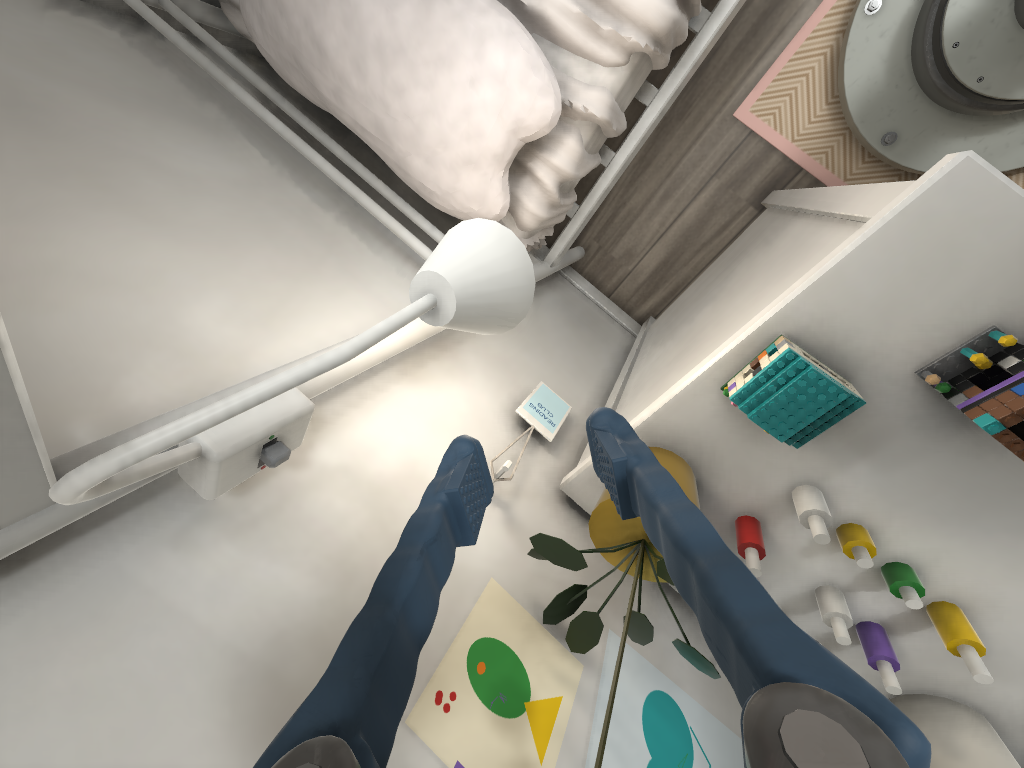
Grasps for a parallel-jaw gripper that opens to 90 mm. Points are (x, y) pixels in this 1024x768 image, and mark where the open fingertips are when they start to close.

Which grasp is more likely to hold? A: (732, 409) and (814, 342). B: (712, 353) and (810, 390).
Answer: A

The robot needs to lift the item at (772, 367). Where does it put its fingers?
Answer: [[740, 415], [834, 355]]

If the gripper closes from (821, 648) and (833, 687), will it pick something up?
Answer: No

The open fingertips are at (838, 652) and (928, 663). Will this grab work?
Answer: Yes

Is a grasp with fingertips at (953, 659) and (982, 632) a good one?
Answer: Yes

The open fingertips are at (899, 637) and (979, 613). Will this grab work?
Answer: No

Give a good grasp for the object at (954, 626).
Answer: [[929, 644], [999, 642]]

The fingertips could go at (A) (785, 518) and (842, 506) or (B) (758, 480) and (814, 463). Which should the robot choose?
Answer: A

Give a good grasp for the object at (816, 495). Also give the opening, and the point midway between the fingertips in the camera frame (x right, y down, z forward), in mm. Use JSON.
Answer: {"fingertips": [[784, 516], [844, 511]], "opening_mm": 47, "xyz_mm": [288, 124, 366]}

